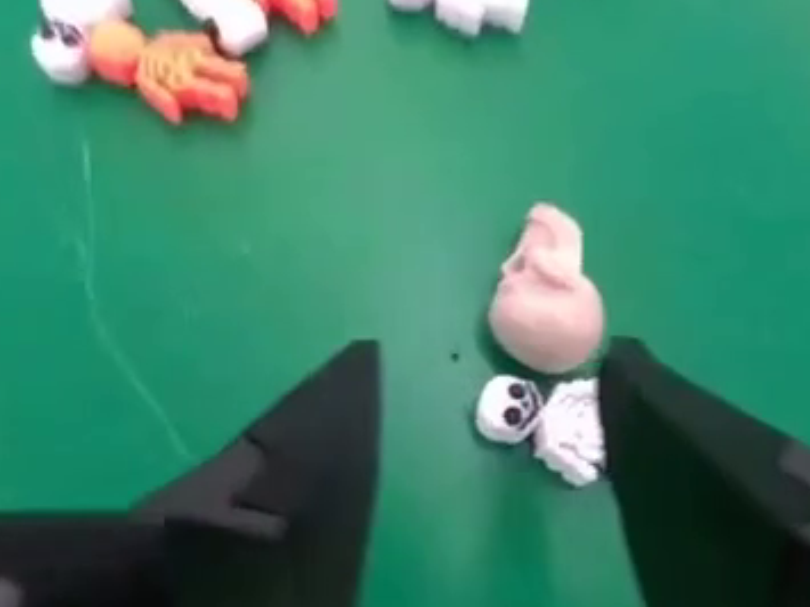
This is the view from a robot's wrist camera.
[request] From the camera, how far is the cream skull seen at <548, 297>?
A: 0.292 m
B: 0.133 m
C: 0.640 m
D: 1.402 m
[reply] B: 0.133 m
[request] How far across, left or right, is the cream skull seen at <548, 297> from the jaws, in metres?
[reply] Right by 0.012 m
